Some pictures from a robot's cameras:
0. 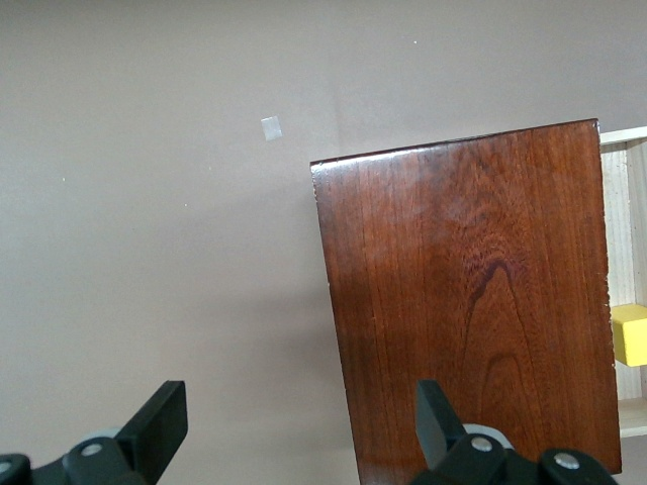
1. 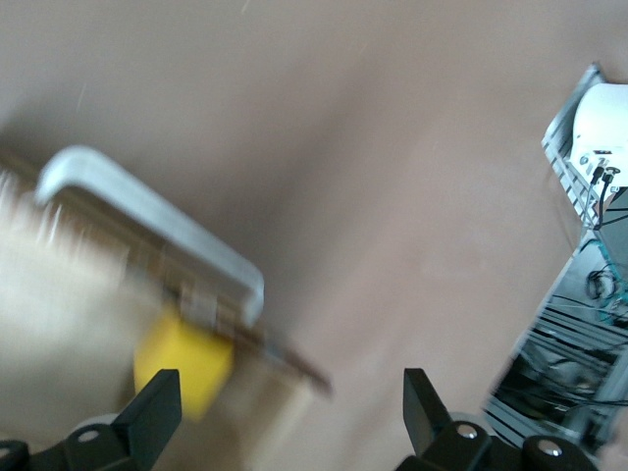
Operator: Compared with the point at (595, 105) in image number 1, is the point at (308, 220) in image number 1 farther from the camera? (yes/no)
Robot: No
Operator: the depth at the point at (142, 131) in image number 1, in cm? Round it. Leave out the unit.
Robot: 38
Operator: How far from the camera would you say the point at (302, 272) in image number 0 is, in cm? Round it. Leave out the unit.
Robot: 58
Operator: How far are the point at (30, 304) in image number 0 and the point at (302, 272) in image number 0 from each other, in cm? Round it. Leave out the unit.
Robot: 42
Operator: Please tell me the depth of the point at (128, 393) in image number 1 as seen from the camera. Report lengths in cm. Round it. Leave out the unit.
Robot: 40
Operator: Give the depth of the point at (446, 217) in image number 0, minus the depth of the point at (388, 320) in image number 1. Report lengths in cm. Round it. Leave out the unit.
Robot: -22
